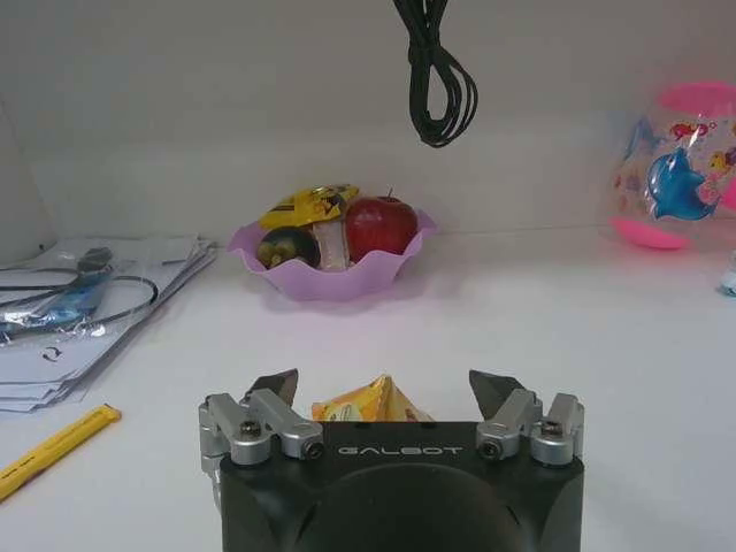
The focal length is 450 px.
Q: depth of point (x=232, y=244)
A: 468 mm.
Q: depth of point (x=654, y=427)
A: 279 mm.
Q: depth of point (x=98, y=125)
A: 558 mm.
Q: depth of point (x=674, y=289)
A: 425 mm.
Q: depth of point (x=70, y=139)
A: 567 mm.
